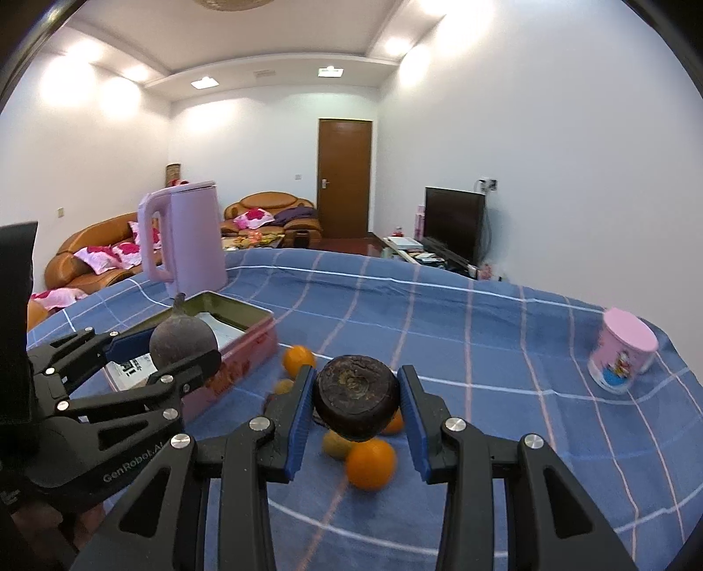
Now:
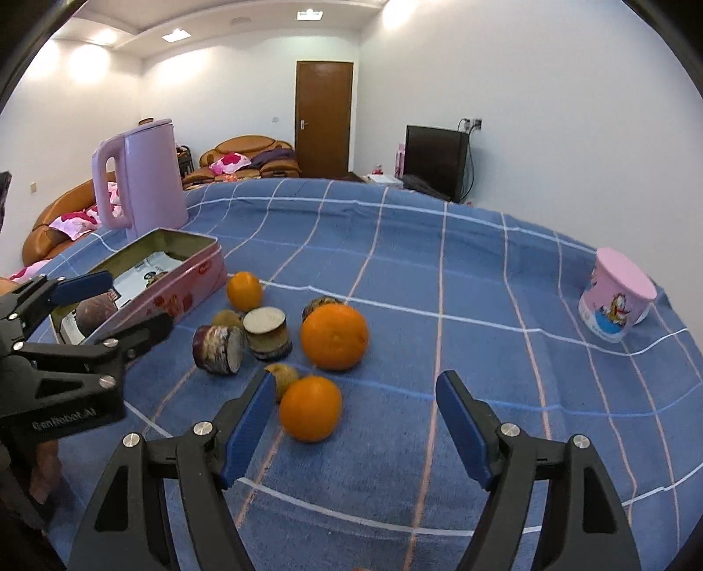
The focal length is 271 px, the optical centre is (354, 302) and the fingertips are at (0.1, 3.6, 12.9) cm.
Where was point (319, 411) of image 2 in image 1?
[378, 464]
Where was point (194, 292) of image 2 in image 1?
[252, 359]
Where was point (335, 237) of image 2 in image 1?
[373, 312]
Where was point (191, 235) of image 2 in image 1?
[240, 302]
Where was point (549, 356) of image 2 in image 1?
[561, 413]
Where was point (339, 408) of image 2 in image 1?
[394, 462]
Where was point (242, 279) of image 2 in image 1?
[297, 352]
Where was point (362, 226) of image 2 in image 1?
[396, 302]
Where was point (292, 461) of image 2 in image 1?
[355, 506]
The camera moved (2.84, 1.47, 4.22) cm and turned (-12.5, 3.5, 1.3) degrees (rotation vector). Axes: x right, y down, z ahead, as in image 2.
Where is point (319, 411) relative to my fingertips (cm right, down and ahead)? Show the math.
In image 1: (378, 464)
Lens distortion: too large to triangulate
Estimated depth ~ 13.5 cm
Right of the camera ~ -1.9 cm
Down from the camera ~ 5.8 cm
Offset = (right, down, depth) - fingertips = (-1.9, 5.8, 13.5) - (0.1, 3.6, 12.9) = (-2.0, 2.2, 0.6) cm
Between the fingers? no
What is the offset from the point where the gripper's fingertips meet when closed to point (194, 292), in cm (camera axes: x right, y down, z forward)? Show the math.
In image 1: (252, 359)
Lens distortion: too large to triangulate
Estimated depth ~ 23.1 cm
Right of the camera ~ -15.6 cm
Down from the camera ~ -0.9 cm
Offset = (right, down, depth) - fingertips = (-15.6, -0.9, 23.1) - (0.1, 3.6, 12.9) = (-15.7, -4.5, 10.2) cm
Between the fingers? no
